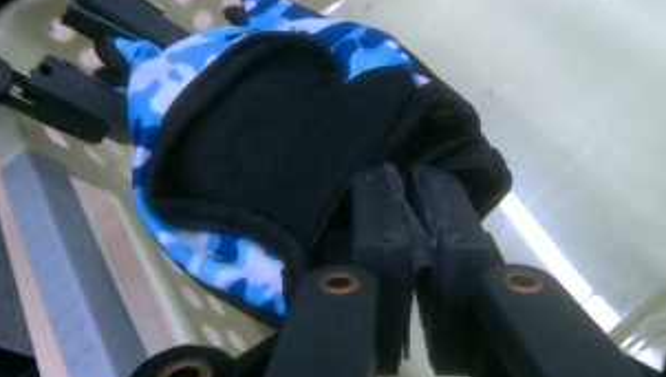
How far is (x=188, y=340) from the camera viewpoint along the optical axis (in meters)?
0.14

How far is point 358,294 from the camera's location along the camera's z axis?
66 millimetres

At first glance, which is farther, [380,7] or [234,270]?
[380,7]

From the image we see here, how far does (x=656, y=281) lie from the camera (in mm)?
154

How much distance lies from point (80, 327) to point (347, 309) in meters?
0.08

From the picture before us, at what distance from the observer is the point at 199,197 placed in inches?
3.73

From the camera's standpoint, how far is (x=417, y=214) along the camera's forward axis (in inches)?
3.48

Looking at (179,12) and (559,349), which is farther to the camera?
(179,12)

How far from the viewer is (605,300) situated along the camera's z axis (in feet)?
0.51

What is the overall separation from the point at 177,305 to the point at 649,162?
0.17 metres

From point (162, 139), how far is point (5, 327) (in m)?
1.20

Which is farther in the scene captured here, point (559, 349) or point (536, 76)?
point (536, 76)

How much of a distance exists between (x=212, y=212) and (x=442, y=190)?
0.142 ft

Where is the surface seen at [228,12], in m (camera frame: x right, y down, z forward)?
(-0.032, -0.055, 0.148)

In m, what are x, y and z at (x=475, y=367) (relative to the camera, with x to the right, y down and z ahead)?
(0.022, 0.027, 0.073)

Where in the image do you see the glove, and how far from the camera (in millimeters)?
[252,115], 101 millimeters

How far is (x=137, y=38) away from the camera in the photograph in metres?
0.14

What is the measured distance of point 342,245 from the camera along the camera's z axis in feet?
0.28
